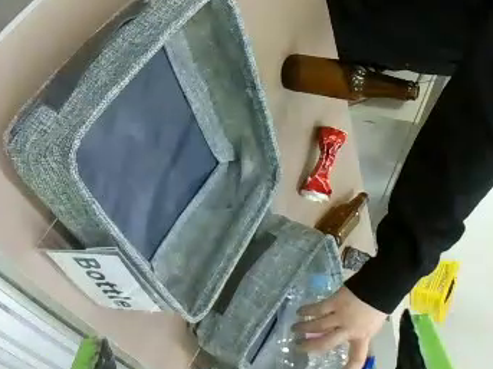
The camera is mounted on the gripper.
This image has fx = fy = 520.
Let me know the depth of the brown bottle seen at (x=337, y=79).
Looks like 0.677 m.
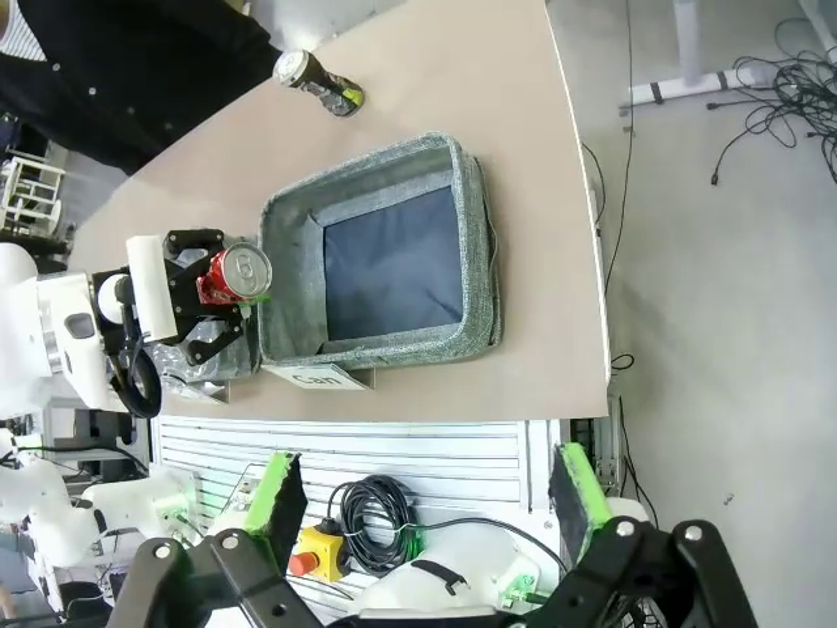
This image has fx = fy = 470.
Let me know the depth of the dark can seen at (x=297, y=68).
Looks like 0.522 m.
